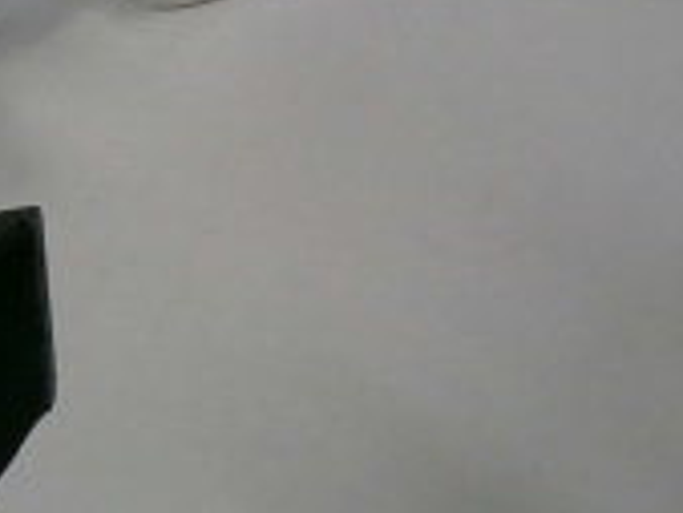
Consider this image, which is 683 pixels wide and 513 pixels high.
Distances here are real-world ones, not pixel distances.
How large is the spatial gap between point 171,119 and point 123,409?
11.3 centimetres

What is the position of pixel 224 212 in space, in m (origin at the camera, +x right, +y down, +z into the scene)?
(-0.035, -0.014, 0.266)

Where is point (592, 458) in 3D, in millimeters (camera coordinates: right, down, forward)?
(51, 41, 181)

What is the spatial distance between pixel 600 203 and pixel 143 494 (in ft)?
0.430

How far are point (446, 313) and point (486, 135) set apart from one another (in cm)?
5.9

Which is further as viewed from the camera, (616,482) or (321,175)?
(321,175)

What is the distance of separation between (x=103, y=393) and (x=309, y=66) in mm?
127

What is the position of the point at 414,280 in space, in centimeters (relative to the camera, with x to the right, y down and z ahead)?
(1.9, 0.6, 22.5)

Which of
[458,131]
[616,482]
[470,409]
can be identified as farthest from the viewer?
[458,131]

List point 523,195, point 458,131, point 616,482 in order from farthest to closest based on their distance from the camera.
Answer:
point 458,131 > point 523,195 > point 616,482

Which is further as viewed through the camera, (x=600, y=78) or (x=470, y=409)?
(x=600, y=78)

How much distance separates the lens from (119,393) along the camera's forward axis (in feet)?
0.781

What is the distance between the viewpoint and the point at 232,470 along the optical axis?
0.211m

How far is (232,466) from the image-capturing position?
0.693ft

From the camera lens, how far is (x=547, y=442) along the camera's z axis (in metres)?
0.186

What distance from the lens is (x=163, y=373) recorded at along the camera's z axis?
23.7 cm

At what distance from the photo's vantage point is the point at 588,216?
8.53 inches

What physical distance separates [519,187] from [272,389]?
3.22 inches

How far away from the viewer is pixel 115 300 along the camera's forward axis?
260 millimetres

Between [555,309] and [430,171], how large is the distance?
6.0 centimetres

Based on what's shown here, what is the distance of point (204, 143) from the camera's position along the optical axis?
0.955ft

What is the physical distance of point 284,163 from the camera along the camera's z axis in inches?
10.64
